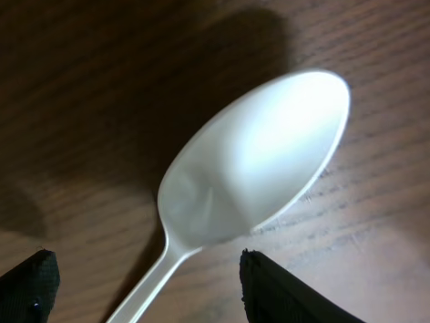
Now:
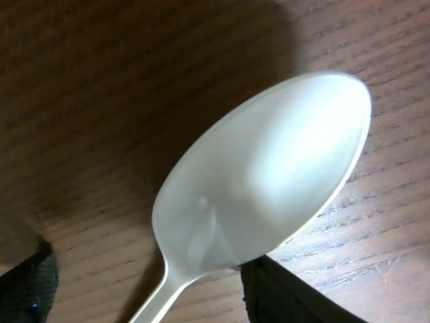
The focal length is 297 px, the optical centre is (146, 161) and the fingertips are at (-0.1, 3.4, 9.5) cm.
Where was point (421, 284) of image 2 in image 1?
[395, 253]
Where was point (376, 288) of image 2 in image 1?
[355, 258]
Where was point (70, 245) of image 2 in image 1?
[72, 214]
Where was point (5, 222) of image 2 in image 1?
[11, 189]
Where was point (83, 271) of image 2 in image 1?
[83, 241]
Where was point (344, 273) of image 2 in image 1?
[325, 243]
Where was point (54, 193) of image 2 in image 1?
[55, 163]
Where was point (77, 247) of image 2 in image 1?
[79, 216]
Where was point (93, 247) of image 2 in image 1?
[93, 216]
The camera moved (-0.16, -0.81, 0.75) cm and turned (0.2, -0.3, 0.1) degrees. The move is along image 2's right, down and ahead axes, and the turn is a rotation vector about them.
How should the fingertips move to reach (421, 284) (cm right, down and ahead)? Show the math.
Same point in image 1: (395, 253)
Lens distortion: small
Corrected for the turn = (395, 253) rotated by (-0.2, 0.3, -0.1) degrees = (398, 254)
Parallax in y = 254 − 284 = -30 px
Pixels from centre = 254 − 161 = 93 px
Depth = (focal length × move down − pixels from centre × move ahead) / parallax = (297 × (-0.81) − 93 × 0.75) / (-30) = (-240.57 − 69.75) / (-30) = -310.32 / (-30) = 10.3 cm
Right of the camera ≈ 9.7 cm
Down from the camera ≈ 4.3 cm
Offset = (right, down, depth) − fingertips = (9.7, 4.3, 10.3) − (-0.1, 3.4, 9.5) = (9.8, 0.9, 0.8) cm
Between the fingers? no
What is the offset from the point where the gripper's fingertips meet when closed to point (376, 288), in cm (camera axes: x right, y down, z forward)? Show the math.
Same point in image 1: (355, 258)
Lens distortion: small
Corrected for the turn = (355, 258) rotated by (-0.2, 0.3, -0.1) degrees = (358, 259)
Parallax in y = 259 − 288 = -29 px
Pixels from centre = 259 − 161 = 98 px
Depth = (focal length × move down − pixels from centre × move ahead) / parallax = (297 × (-0.81) − 98 × 0.75) / (-29) = (-240.57 − 73.5) / (-29) = -314.07 / (-29) = 10.8 cm
Right of the camera ≈ 8.5 cm
Down from the camera ≈ 4.7 cm
Offset = (right, down, depth) − fingertips = (8.5, 4.7, 10.8) − (-0.1, 3.4, 9.5) = (8.6, 1.3, 1.3) cm
Between the fingers? no
